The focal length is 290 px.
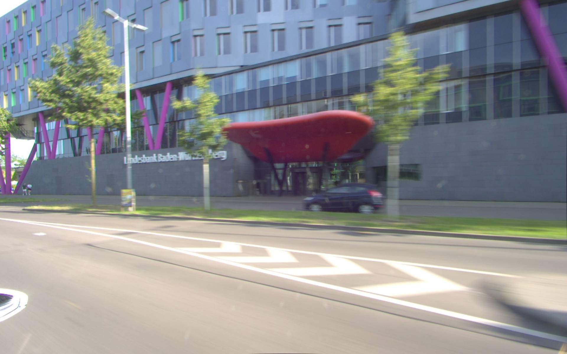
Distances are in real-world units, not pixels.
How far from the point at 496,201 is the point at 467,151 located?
11.2ft

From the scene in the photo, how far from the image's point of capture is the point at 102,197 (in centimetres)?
2927

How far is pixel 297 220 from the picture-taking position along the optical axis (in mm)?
10967

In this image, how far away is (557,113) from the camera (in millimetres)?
17310

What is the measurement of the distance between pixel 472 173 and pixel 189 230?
697 inches

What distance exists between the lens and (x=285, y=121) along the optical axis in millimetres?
18652

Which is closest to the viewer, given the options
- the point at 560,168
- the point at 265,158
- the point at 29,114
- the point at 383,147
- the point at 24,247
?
the point at 24,247

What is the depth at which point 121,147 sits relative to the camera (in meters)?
36.7

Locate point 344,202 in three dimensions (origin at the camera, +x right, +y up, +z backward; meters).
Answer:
(2.89, -0.92, -13.78)

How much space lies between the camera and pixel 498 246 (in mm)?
6983

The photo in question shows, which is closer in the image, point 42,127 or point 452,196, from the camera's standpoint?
point 452,196

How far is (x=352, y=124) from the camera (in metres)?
17.9

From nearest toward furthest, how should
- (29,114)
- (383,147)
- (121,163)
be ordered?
(383,147)
(121,163)
(29,114)

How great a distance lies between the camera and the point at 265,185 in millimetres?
32434

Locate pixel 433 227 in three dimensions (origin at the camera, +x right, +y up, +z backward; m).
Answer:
(4.86, -1.40, -9.42)

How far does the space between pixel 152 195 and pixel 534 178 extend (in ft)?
102

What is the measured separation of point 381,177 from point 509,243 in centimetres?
1569

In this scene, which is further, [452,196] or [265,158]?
[265,158]

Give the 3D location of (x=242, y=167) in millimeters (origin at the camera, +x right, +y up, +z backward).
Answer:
(-4057, 1419, -28355)

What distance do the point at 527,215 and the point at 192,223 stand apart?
13847 millimetres

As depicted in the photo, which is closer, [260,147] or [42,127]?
[260,147]

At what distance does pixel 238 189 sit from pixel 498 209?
2014 cm

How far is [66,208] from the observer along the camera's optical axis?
17.5 meters
